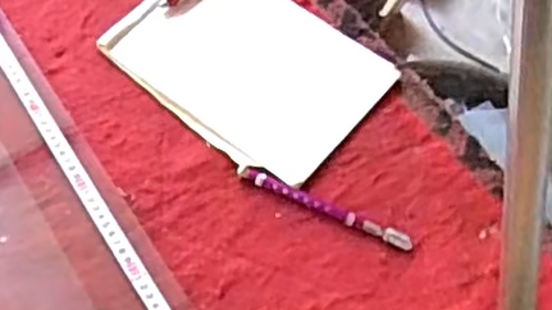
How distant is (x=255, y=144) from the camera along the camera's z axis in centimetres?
79.1

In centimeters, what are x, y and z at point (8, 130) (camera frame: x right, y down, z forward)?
(-26.5, -2.5, 77.6)

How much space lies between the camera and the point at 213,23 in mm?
863

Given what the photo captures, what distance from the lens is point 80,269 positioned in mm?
710

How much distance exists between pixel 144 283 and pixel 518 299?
0.318m

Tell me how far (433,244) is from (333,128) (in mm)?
146

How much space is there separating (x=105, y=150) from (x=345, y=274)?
25.6cm

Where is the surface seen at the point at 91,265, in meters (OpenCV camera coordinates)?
(-0.165, 0.100, 0.711)

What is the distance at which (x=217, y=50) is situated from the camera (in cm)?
84.6

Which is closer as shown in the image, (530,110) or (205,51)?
(530,110)

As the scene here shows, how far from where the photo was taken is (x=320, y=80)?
833mm

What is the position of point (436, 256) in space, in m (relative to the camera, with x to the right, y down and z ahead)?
(0.142, 0.091, 0.746)

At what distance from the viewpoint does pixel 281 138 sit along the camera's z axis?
795mm

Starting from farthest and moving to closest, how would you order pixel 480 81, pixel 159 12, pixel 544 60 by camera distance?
1. pixel 480 81
2. pixel 159 12
3. pixel 544 60

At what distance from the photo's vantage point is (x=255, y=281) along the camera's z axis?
0.723 m

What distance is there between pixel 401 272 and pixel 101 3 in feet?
1.405

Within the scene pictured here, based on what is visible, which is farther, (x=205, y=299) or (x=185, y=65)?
(x=185, y=65)

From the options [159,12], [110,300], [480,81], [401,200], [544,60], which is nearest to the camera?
[544,60]

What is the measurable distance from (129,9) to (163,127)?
0.155m

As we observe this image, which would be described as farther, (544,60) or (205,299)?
(205,299)

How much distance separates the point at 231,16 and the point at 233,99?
106 mm

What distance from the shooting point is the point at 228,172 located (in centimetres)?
77.3

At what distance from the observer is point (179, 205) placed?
0.754 metres
